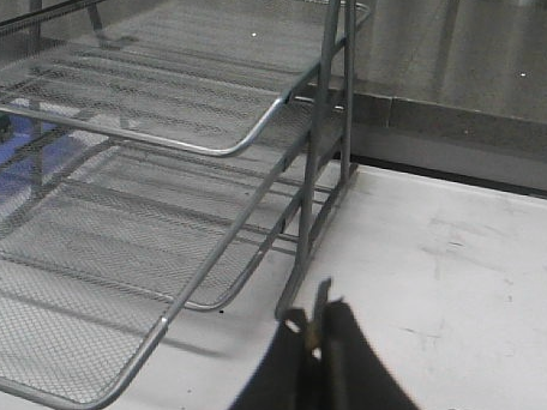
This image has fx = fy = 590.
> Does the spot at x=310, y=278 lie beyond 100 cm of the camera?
Nope
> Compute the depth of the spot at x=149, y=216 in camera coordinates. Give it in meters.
0.604 m
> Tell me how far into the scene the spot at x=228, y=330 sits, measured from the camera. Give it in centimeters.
48.0 cm
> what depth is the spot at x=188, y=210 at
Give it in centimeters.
61.6 cm
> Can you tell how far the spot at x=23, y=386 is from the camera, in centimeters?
31.8 cm
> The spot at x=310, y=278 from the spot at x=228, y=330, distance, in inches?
3.9 in
